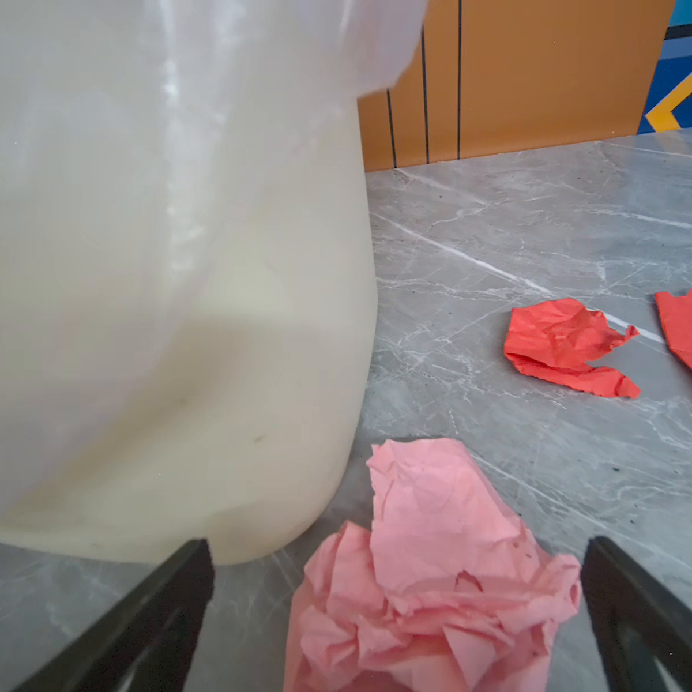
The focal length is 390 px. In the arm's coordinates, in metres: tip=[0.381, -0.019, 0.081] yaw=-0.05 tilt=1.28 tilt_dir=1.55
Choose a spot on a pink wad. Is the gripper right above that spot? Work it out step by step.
Pink wad: at (433, 575)
Going straight down, the gripper lands at: (408, 615)
Gap right in the picture: about 0.009 m
Gap up in the picture: about 0.012 m
Picture right, in the arm's axes = (cos(yaw), sin(yaw)) = (cos(-0.05), sin(-0.05)) = (0.999, -0.050)
Picture up, in the arm's axes = (-sin(yaw), cos(yaw)) = (0.050, 0.999)
Move = gap right * picture right + gap up * picture up = 0.009 * (0.999, -0.050) + 0.012 * (0.050, 0.999) = (0.010, 0.012) m
New position = tip + move = (0.381, -0.019) + (0.010, 0.012) = (0.391, -0.007) m
Length of the move = sqrt(0.010^2 + 0.012^2) = 0.016 m
Lined up (within 0.02 m)? 0.016 < 0.02, so yes
